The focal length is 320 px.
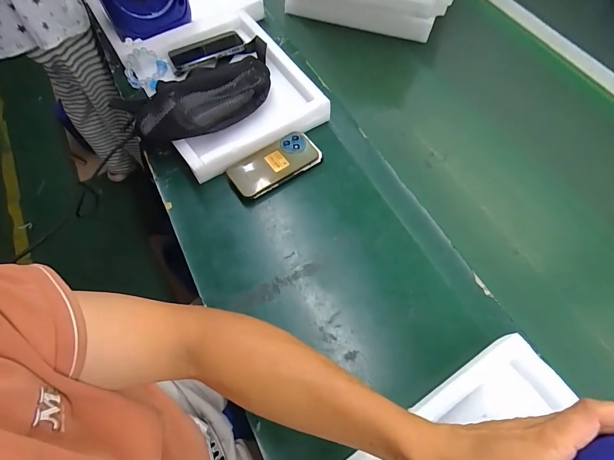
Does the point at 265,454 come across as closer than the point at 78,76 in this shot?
Yes

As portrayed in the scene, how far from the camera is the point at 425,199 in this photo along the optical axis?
613mm

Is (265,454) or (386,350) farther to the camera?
(386,350)

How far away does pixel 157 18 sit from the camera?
0.711 m

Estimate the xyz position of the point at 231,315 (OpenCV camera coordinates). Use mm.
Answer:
(-75, 86, 319)

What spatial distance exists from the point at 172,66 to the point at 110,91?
392 mm

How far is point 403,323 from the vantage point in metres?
0.481

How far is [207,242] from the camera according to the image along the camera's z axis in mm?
530

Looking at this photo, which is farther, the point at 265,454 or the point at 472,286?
the point at 472,286

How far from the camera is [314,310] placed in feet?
1.591

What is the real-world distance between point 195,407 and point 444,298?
41.7 centimetres

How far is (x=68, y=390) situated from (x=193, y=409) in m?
0.301

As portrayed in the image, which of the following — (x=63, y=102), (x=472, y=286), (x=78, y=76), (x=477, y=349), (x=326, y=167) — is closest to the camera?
(x=477, y=349)

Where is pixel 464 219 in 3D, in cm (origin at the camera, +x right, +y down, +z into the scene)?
(27.9, -1.9, 58.8)

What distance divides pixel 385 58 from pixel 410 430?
74.7cm

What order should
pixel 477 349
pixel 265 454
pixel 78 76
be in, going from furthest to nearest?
pixel 78 76 → pixel 477 349 → pixel 265 454

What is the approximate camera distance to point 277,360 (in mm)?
279

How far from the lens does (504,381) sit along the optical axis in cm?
41.0

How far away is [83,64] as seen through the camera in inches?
34.83

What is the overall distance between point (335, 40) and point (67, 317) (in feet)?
2.578

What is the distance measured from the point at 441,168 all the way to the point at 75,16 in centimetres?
96.2

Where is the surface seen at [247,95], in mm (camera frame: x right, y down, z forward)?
(-113, -255, 621)

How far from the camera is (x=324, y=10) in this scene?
2.463ft
